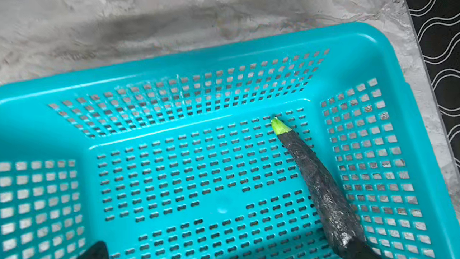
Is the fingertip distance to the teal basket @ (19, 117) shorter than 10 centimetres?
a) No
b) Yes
a
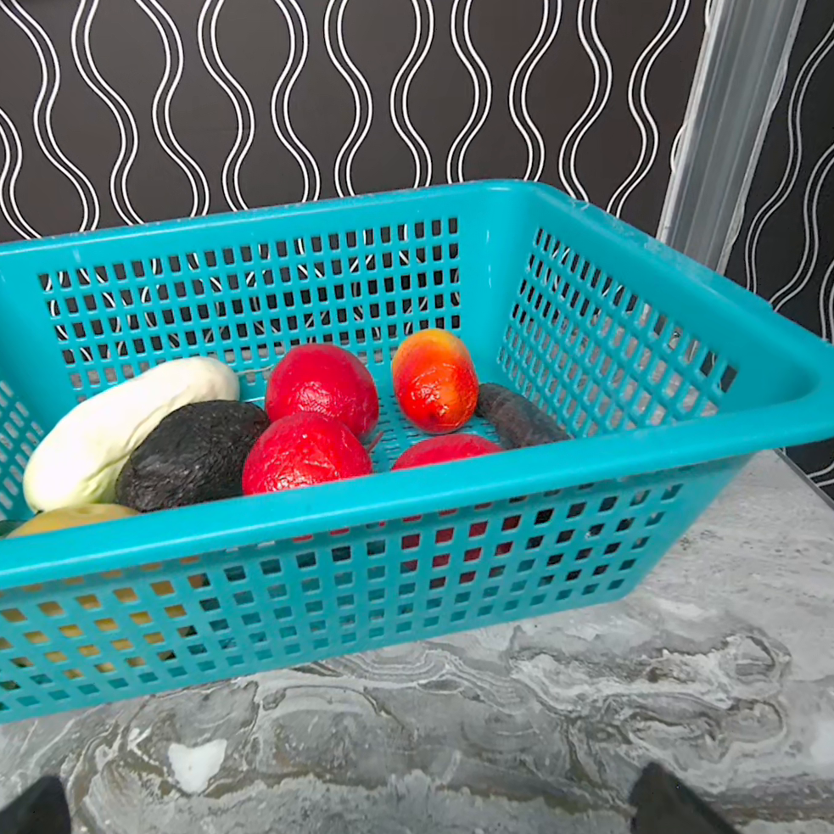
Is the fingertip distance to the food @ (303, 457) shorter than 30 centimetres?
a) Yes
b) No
a
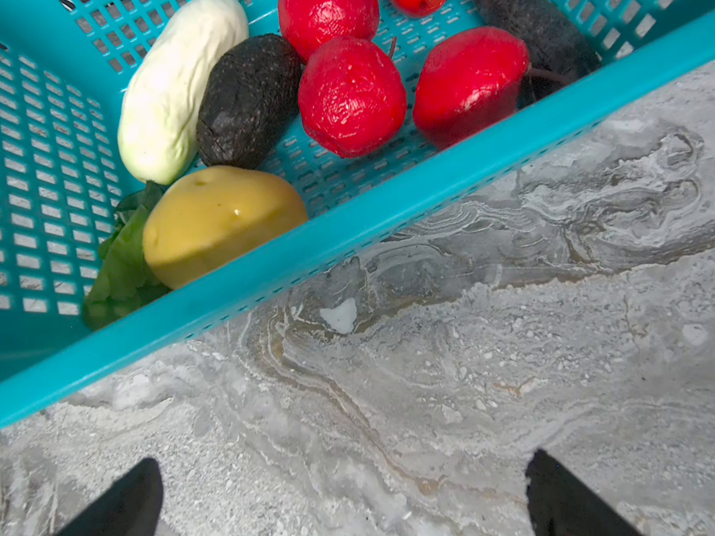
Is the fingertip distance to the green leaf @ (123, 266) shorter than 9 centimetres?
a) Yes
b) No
b
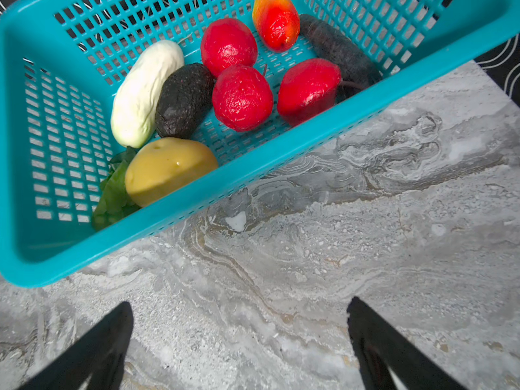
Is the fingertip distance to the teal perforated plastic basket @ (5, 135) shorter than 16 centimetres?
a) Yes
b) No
b
